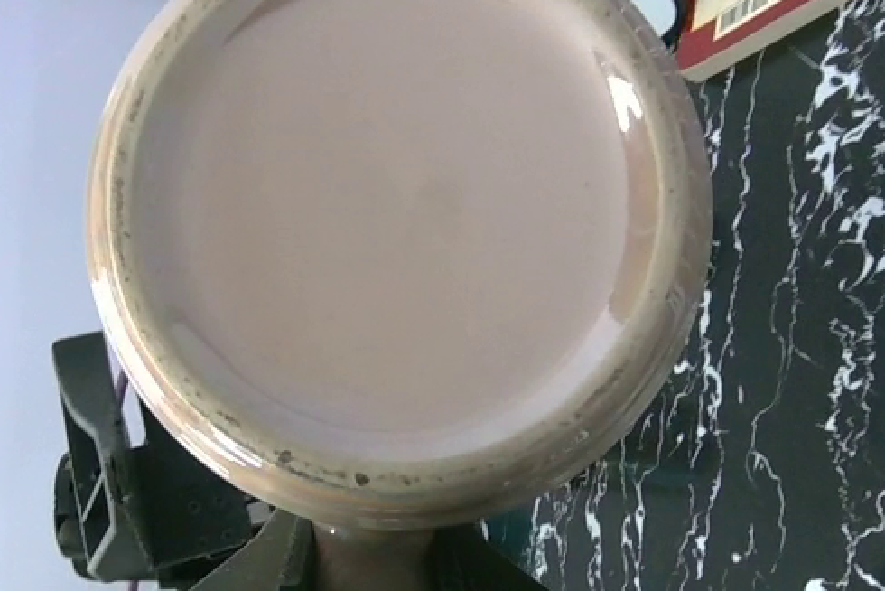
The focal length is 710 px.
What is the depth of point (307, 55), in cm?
8.9
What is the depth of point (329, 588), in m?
0.102
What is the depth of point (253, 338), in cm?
8.5
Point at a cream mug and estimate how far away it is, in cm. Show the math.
Pixel: (400, 196)
Endpoints: (165, 426), (696, 118)
Span in pixels = sqrt((696 - 165)^2 + (426 - 118)^2) = 614 px
Actual span: about 7.5 cm
Depth = focal length * actual span / span in pixels = 710 * 7.5 / 614 = 8.7 cm
